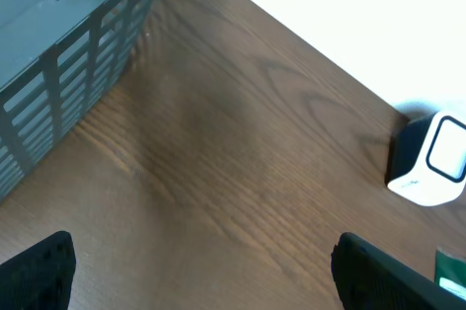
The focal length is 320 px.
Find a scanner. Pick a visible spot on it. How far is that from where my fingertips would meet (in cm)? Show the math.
Where the fingertips would meet: at (198, 250), depth ≈ 9.5 cm
Scanner: at (433, 159), depth ≈ 45.0 cm
Ahead = object depth − fingertip depth = 45.0 − 9.5 = 35.5 cm
Right of the fingertips ≈ 33.1 cm
Down from the fingertips ≈ -0.1 cm
Distance = √(ahead² + right² + down²) = √(35.5² + 33.1² + (-0.1)²) = 48.5 cm
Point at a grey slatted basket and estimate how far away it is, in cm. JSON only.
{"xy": [2, 87], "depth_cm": 10.9}
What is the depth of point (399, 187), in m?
0.480
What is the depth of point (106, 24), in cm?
19.4
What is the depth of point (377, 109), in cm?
54.6
